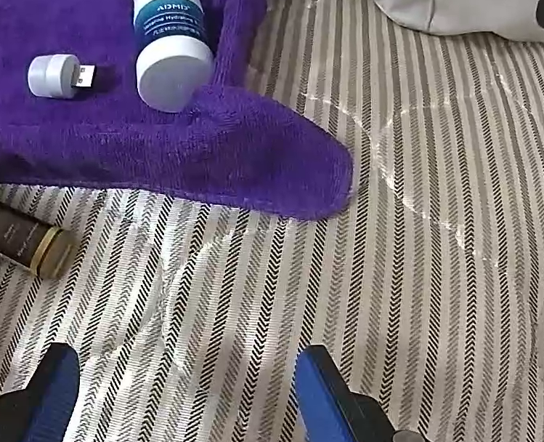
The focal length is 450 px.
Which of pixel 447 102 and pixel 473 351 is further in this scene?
pixel 447 102

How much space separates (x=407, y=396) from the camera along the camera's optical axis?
0.480 ft

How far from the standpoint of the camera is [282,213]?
6.98 inches

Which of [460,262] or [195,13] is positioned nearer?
[460,262]

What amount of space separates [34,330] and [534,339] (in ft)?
0.665

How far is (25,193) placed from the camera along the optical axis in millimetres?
186

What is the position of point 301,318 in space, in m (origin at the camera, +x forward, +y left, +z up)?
(0.160, -0.011, -0.035)

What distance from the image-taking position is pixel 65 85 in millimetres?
197

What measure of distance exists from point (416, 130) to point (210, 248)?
112 millimetres

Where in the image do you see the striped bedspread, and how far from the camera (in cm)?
(505, 252), 17.4 cm

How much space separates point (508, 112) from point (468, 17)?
55 mm

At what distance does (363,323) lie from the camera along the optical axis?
16.0 cm

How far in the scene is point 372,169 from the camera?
0.194 metres

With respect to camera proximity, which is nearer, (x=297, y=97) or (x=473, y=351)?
(x=473, y=351)

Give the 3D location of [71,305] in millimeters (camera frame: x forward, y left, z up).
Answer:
(161, 78, -34)

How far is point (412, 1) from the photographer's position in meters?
0.221

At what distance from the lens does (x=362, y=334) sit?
157 mm

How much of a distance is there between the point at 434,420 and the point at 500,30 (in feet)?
0.670
